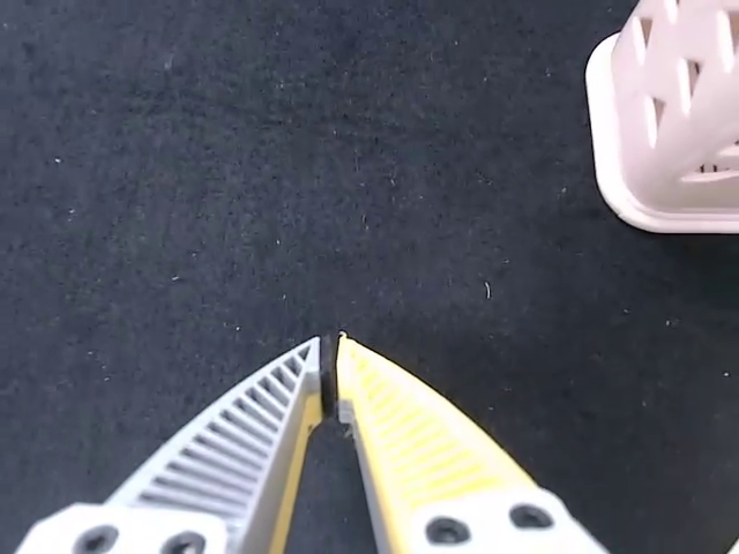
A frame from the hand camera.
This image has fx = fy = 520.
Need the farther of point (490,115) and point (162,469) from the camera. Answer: Point (490,115) is farther.
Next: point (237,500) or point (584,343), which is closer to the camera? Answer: Pretty sure it's point (237,500).
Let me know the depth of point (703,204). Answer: The camera is 17.6 cm from point (703,204).
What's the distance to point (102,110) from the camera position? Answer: Close to 22.3 cm.
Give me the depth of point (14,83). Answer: Looks like 23.6 cm.
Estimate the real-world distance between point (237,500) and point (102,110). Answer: It comes to 19.9 cm.
